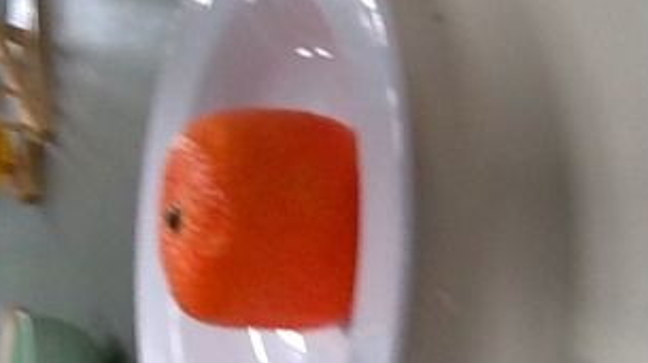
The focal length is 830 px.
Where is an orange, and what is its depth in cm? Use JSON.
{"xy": [266, 219], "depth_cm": 21.5}
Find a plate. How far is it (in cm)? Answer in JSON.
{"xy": [287, 28], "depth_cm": 28.3}
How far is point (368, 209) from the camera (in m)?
0.19
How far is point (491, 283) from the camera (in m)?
0.20
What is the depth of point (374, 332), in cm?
18.5
